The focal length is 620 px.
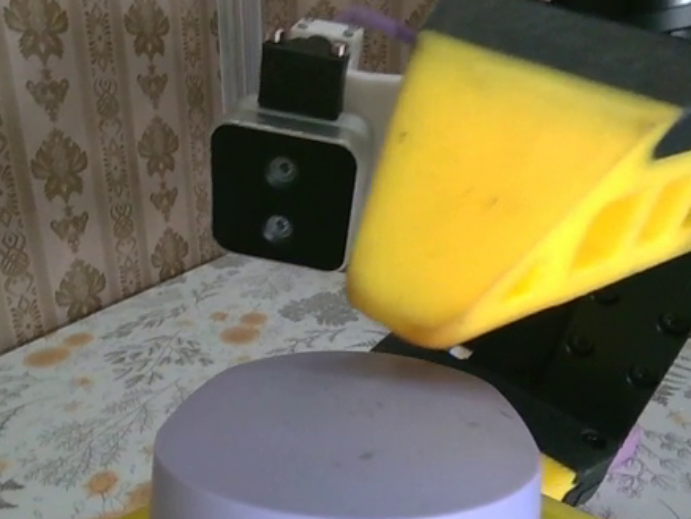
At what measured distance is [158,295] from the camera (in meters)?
0.72

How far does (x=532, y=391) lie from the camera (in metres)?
0.16

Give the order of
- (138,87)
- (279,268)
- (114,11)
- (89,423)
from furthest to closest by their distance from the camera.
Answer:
1. (279,268)
2. (138,87)
3. (114,11)
4. (89,423)

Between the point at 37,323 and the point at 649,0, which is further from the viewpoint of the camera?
the point at 37,323

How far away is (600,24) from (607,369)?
84 millimetres

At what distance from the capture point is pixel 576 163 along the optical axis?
0.224ft

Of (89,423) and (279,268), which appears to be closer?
(89,423)

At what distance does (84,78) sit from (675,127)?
0.67m

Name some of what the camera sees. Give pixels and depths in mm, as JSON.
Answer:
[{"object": "lilac round charging case", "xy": [350, 518], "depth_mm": 50}]

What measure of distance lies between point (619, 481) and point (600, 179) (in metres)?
0.41

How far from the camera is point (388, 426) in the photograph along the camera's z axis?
65 millimetres

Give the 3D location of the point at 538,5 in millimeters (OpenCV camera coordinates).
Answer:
(31, -41, 101)

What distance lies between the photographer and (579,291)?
80mm

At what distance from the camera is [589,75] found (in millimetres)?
74

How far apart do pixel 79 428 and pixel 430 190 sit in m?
0.46

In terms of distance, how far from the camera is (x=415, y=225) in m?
0.07

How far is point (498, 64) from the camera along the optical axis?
75mm

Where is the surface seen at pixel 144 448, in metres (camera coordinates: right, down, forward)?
(-0.146, 0.137, 0.438)
